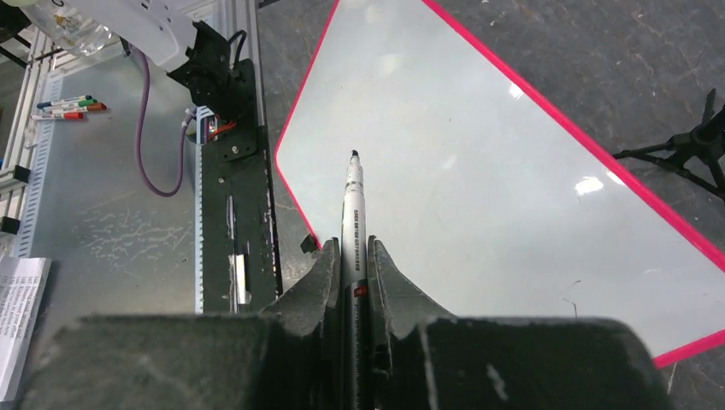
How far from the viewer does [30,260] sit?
0.600 meters

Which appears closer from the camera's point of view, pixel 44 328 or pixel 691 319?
pixel 691 319

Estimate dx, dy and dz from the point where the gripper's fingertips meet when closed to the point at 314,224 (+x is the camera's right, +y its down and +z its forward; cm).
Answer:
(-5.6, 0.5, 30.5)

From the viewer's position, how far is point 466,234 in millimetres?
302

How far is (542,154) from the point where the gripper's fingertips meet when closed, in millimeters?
171

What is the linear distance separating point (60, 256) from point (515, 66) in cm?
78.5

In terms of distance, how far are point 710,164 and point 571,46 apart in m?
0.234

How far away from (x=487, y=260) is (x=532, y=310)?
0.156 ft

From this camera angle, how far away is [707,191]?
1.300 feet

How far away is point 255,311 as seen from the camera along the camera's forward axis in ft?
1.614

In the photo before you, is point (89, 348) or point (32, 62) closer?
point (89, 348)

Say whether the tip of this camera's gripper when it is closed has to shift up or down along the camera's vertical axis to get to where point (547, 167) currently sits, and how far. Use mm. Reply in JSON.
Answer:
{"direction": "up", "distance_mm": 43}

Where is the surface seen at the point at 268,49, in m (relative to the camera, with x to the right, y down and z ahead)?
(-0.164, -0.280, 0.659)

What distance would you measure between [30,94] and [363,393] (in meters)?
1.070

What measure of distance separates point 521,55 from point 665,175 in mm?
237

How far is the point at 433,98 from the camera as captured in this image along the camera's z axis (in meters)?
0.312

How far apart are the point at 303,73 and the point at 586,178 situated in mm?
494

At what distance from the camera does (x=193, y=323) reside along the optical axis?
0.114 feet

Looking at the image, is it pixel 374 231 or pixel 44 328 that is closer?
pixel 374 231

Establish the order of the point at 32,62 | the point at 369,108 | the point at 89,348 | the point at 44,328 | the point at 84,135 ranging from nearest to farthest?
the point at 89,348, the point at 369,108, the point at 44,328, the point at 84,135, the point at 32,62

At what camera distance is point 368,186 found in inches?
14.68

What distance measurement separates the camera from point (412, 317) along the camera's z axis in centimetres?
7.5

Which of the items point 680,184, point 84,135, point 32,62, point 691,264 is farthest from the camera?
point 32,62

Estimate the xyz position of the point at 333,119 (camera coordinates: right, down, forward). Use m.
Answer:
(-0.030, -0.097, 0.413)

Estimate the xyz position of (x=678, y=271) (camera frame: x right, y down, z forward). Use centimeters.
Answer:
(17.9, 3.7, 20.7)

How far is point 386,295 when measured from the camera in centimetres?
8.9

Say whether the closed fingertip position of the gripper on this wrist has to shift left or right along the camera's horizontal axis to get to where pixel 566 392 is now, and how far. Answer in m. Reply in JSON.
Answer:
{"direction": "right", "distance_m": 0.019}
